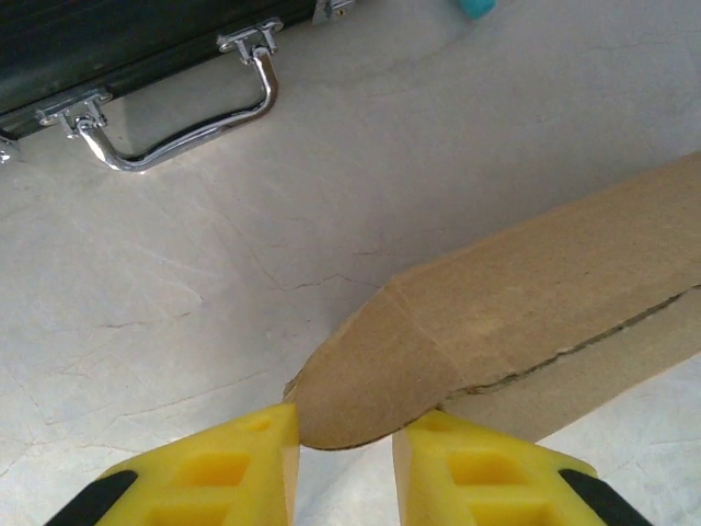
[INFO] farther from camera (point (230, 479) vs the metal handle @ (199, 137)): The metal handle @ (199, 137)
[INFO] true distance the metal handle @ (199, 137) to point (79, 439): 19 cm
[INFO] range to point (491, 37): 28 cm
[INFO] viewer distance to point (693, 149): 31 cm
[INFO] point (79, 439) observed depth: 25 cm
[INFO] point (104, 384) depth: 25 cm
